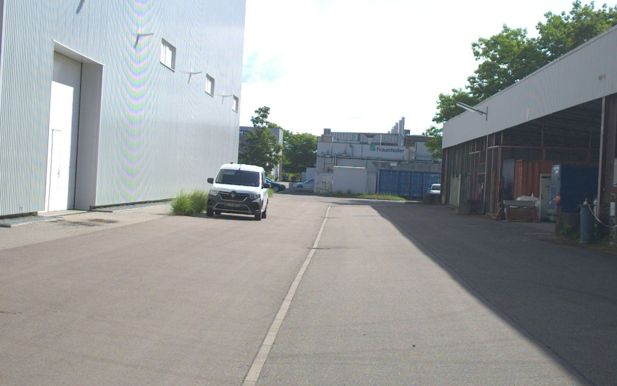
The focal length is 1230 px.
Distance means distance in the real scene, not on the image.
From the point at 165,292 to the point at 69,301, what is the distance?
5.88 feet

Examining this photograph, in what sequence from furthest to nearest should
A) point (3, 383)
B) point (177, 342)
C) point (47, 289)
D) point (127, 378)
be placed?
point (47, 289) > point (177, 342) > point (127, 378) > point (3, 383)

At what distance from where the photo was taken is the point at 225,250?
2415 centimetres

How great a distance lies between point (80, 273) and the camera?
55.2 feet

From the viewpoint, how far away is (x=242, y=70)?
254ft

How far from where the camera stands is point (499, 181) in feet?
195

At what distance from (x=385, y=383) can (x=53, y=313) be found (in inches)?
168

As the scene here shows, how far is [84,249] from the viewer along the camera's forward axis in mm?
21008

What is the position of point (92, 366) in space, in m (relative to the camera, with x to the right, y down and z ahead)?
(-1.68, 1.33, 9.53)

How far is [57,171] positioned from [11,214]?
402cm

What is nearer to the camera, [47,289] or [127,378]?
[127,378]

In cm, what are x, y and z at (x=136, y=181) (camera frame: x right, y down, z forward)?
(-592, -39, 4218)

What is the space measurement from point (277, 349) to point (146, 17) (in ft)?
106

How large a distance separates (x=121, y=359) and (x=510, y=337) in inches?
165

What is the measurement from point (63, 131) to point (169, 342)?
23693mm

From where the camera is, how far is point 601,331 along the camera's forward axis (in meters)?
13.0

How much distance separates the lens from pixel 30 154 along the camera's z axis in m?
28.1

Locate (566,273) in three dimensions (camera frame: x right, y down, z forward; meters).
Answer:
(4.42, 1.36, 21.08)

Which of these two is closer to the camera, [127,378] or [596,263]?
[127,378]

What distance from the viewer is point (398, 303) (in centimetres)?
1560

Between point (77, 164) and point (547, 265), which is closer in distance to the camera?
point (547, 265)

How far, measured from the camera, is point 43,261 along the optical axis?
18.1 m

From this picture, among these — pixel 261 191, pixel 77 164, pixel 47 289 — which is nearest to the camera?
pixel 47 289
